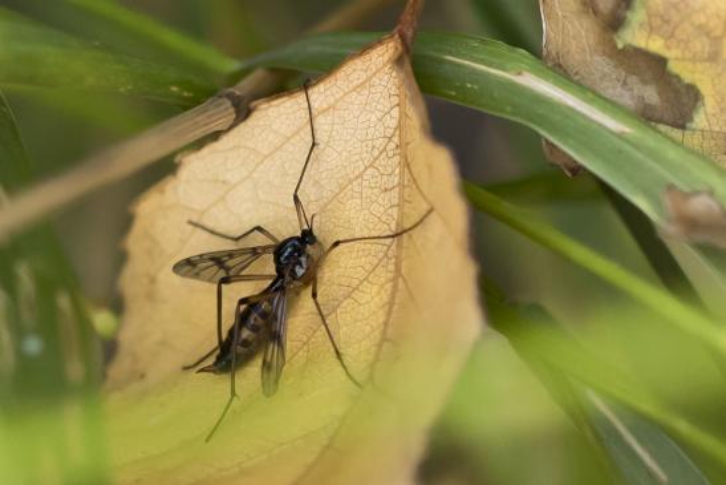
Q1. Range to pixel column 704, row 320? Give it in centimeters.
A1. 10.5 cm

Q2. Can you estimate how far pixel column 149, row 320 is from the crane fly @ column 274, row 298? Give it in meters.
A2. 0.010 m

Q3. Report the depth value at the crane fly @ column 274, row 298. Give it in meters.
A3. 0.115 m

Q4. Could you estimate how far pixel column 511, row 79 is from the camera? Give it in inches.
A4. 4.1 in

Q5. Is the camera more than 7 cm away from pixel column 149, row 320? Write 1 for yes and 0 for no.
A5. 1

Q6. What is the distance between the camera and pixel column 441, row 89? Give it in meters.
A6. 0.109 m

